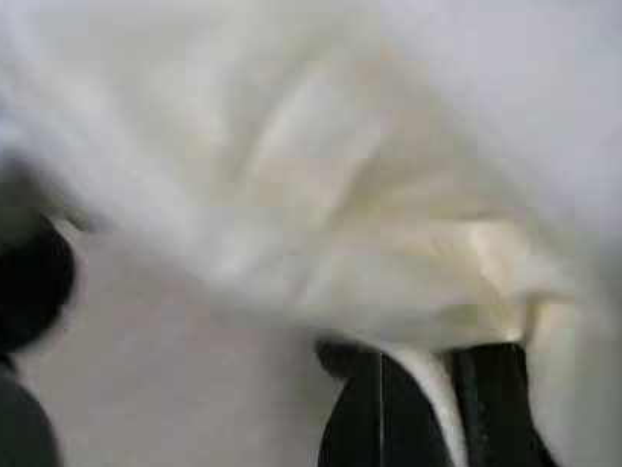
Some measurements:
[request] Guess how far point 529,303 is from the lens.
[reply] About 7.4cm
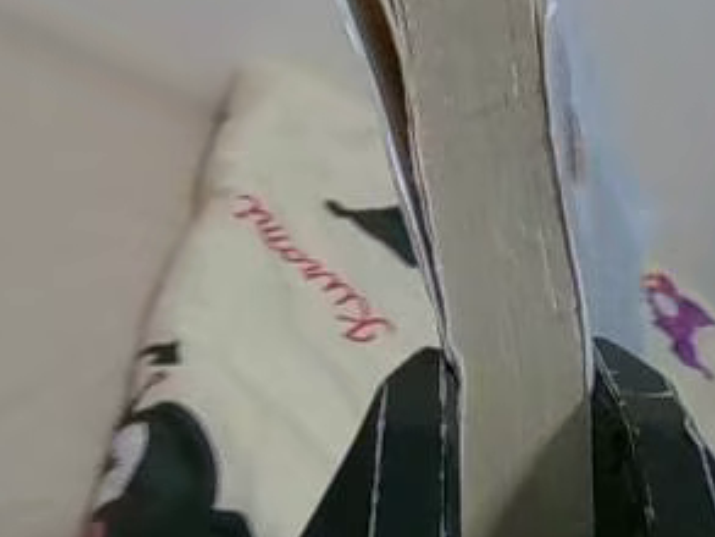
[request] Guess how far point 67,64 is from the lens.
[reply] About 86.5cm
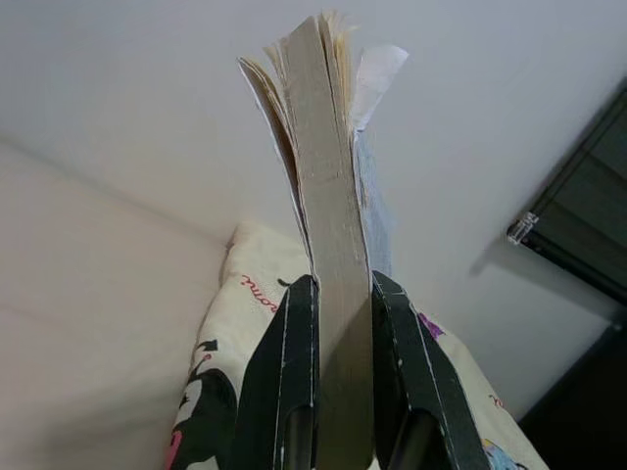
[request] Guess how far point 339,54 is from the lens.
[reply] About 11.9cm
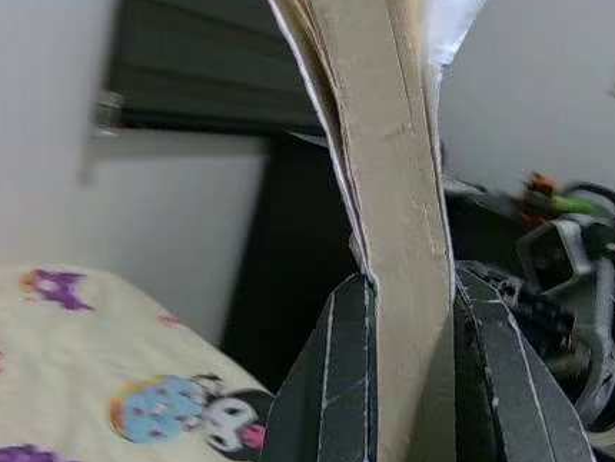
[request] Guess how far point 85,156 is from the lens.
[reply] About 107.4cm
